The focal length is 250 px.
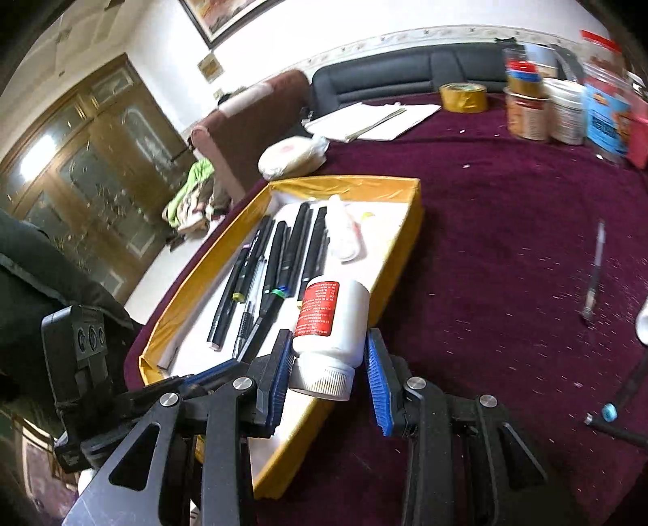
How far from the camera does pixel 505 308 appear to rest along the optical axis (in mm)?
158

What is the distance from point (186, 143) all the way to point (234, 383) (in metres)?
3.51

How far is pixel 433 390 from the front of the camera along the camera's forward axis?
7.1 cm

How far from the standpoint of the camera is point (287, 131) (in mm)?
1389

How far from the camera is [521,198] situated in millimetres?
208

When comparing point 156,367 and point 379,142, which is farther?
point 379,142

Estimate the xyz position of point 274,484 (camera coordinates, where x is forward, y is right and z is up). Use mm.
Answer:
(121, -35, -144)

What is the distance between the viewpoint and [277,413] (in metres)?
0.07

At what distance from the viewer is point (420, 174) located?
0.30 m

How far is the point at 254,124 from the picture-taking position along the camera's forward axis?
1.23 m

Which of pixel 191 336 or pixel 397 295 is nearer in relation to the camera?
pixel 397 295

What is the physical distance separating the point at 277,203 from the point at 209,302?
17.7cm

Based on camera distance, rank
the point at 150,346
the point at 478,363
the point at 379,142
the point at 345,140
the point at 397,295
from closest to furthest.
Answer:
the point at 478,363
the point at 397,295
the point at 150,346
the point at 379,142
the point at 345,140

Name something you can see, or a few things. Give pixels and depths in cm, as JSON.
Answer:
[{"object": "black sofa", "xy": [405, 73], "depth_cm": 98.4}, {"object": "red label", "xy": [327, 318], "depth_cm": 10.5}, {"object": "table", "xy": [506, 227], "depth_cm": 19.9}]

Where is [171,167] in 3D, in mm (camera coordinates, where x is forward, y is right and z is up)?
(2488, -1933, 1332)

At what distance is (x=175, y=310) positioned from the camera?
267 mm

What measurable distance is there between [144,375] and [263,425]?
0.794ft

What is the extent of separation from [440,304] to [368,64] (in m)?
1.54
